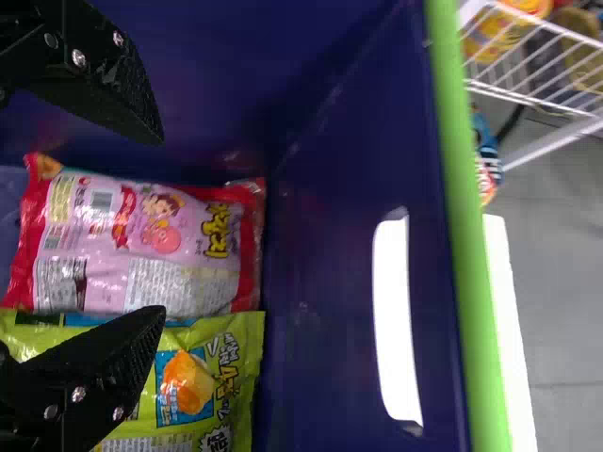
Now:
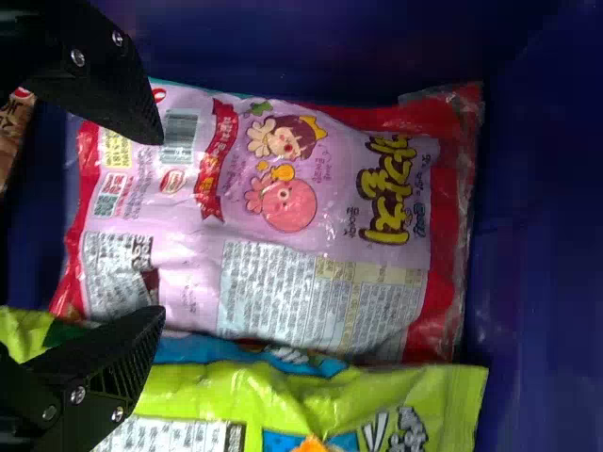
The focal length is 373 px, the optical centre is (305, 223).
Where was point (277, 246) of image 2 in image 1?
[159, 260]
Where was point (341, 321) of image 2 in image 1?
[195, 299]
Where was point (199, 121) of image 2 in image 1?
[113, 196]
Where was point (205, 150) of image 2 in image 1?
[118, 211]
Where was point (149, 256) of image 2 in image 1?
[84, 270]
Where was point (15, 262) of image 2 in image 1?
out of view
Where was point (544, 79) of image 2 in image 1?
[282, 182]
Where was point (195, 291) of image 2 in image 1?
[111, 289]
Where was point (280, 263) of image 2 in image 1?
[161, 269]
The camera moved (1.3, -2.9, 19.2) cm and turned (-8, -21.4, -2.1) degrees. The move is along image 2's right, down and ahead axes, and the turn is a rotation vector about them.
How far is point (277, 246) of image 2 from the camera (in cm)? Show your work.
In image 1: (159, 260)
Lens distortion: small
With the camera's turn undone = (159, 260) rotated by (8, 21.4, 2.1) degrees = (305, 204)
Parallax in y = 204 - 246 = -42 px
Pixels from centre = 204 - 223 = -19 px
Depth = (focal length * move down - pixels from centre * move ahead) / parallax = (373 * (-2.9) - (-19) * 19.2) / (-42) = (-1081.7 - (-364.8)) / (-42) = -716.9 / (-42) = 17.1 cm
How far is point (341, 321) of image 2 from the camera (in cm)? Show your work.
In image 1: (195, 299)
Lens distortion: small
With the camera's turn undone = (195, 299) rotated by (8, 21.4, 2.1) degrees = (337, 242)
Parallax in y = 242 - 321 = -79 px
Pixels from centre = 242 - 223 = 19 px
Depth = (focal length * move down - pixels from centre * move ahead) / parallax = (373 * (-2.9) - 19 * 19.2) / (-79) = (-1081.7 - 364.8) / (-79) = -1446.5 / (-79) = 18.3 cm
